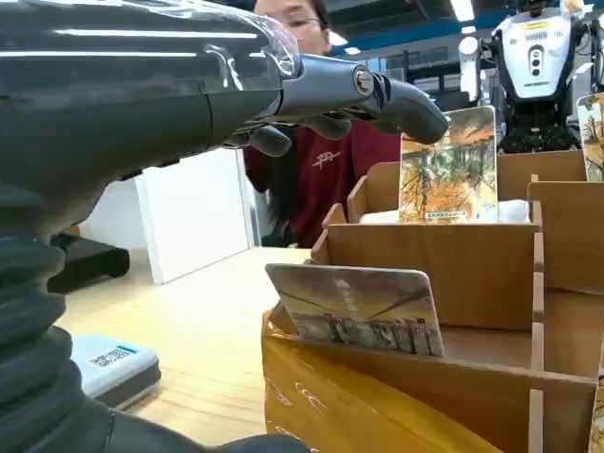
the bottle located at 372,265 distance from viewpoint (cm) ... can't see any bottle
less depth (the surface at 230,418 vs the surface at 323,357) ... surface at 323,357
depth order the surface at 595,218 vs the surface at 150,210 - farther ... surface at 150,210
